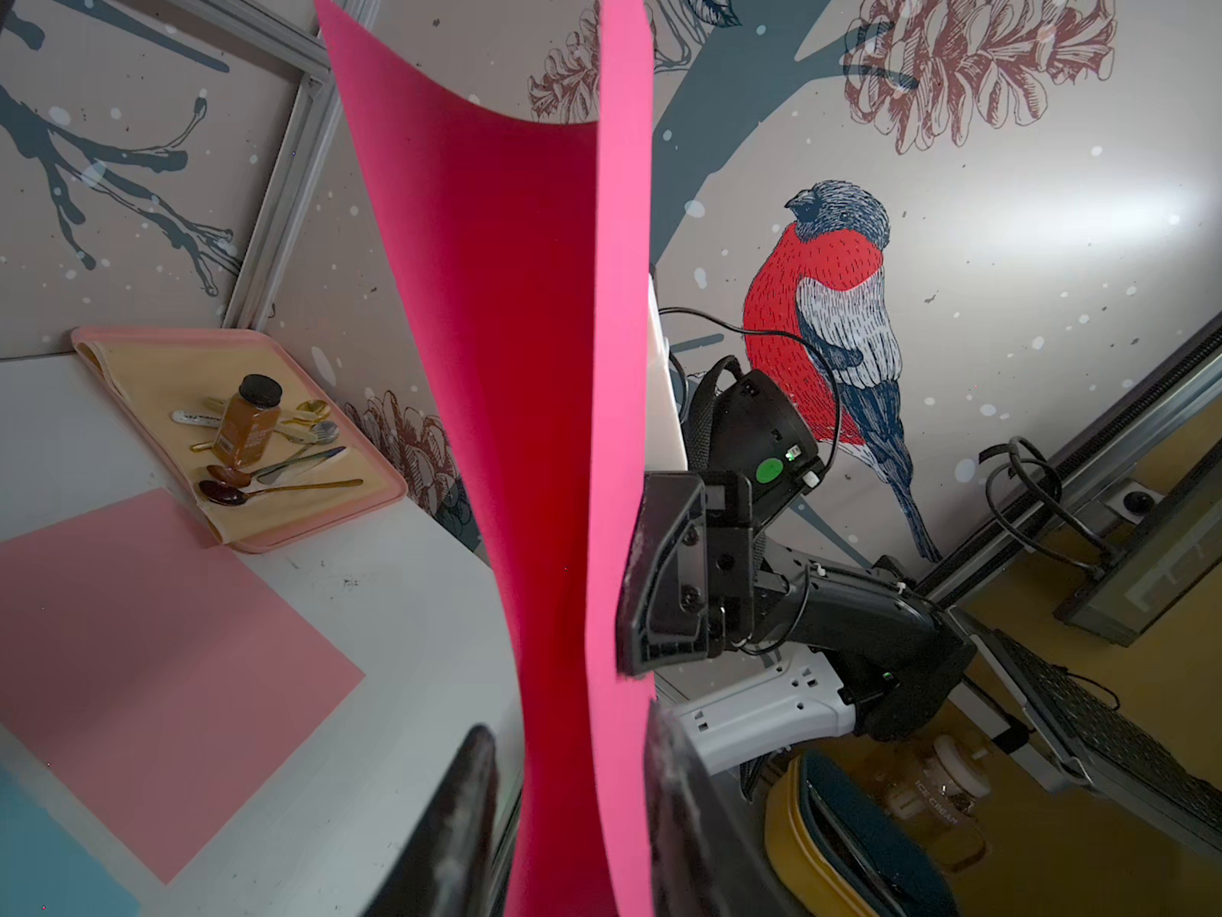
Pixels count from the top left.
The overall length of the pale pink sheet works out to 30 cm.
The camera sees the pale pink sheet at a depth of 42 cm.
